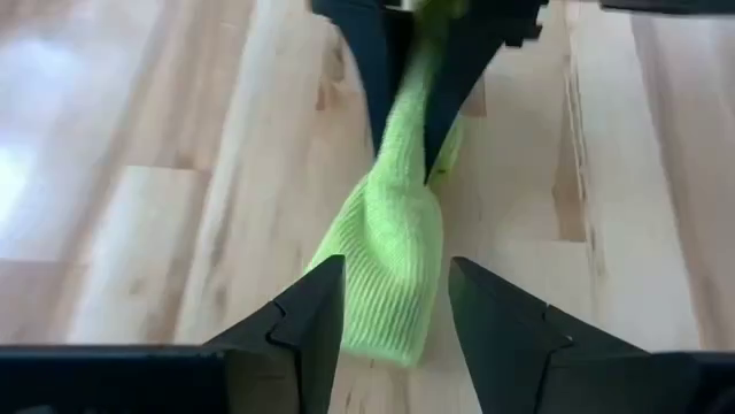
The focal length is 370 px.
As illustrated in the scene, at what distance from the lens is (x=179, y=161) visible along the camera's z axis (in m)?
0.174

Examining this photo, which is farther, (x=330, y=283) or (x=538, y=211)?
(x=538, y=211)

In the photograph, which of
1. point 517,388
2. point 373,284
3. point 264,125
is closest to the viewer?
point 517,388

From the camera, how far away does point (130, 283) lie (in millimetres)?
155

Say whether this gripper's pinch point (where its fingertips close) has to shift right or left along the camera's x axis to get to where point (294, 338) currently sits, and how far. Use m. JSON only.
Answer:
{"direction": "left", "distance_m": 0.023}

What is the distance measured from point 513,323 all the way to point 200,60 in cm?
19.7

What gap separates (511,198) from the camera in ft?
0.562

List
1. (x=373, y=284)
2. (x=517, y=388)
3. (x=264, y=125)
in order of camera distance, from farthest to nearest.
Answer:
(x=264, y=125), (x=373, y=284), (x=517, y=388)

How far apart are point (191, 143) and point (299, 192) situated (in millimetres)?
59

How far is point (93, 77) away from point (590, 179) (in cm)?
25.3

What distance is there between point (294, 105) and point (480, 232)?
0.109 m

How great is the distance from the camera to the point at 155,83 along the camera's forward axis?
188mm

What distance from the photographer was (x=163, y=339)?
0.485ft

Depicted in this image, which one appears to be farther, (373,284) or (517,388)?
(373,284)

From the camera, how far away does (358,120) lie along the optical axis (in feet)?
0.603

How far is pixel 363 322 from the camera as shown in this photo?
135 mm

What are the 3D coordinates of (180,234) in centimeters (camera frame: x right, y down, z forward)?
(-8.3, 1.1, 16.2)

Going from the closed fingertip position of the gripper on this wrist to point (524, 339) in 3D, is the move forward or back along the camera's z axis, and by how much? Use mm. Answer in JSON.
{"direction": "back", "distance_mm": 44}

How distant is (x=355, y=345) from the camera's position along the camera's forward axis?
0.136 m

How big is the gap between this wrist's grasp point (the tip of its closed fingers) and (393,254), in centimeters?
3.0

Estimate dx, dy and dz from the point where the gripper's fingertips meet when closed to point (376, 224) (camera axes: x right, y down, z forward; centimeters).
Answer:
(-0.8, -1.3, 3.3)

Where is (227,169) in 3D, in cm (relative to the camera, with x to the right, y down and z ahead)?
(-6.7, -1.9, 17.3)

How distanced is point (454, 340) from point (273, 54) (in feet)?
0.544

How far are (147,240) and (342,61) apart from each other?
128 mm

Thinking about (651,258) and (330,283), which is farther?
(651,258)

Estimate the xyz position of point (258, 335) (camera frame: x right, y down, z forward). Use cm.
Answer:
(-1.8, 2.1, 6.1)

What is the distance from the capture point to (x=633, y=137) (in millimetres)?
183
